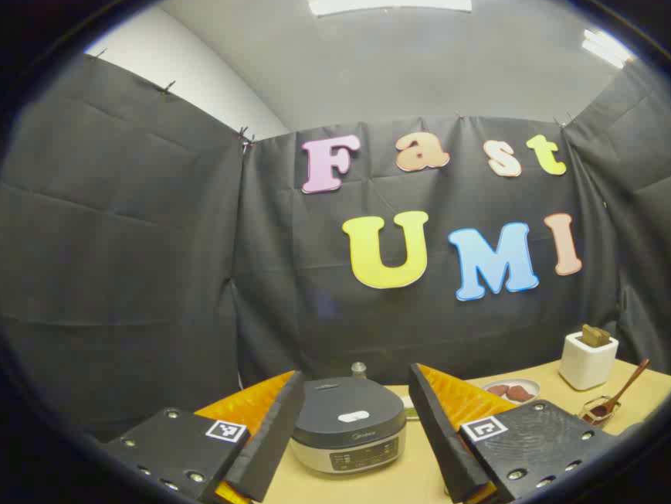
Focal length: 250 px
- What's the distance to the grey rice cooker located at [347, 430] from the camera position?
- Relative to the camera, the grey rice cooker located at [347, 430] sits at a depth of 24.9 cm.
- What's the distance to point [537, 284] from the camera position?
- Relative to the camera, point [537, 284] sits at a depth of 76.5 cm.
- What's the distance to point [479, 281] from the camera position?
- Relative to the camera, point [479, 281] sits at a depth of 85.5 cm.
